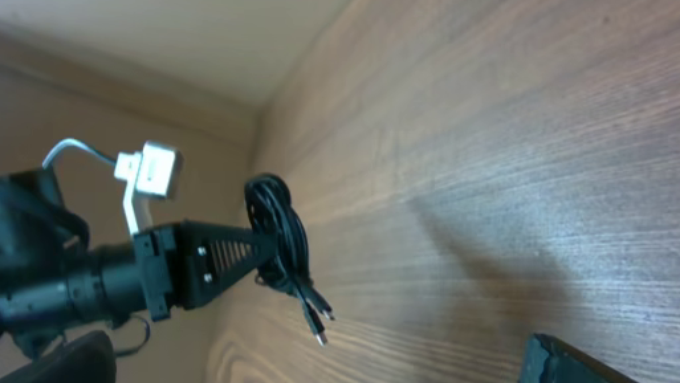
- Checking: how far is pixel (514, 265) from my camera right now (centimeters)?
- Roughly 28.6 cm.
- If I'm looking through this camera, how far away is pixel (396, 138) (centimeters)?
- Roughly 46.0 cm.
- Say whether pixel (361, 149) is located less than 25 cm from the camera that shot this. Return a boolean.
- False
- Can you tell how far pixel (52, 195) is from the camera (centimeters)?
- Roughly 30.4 cm.
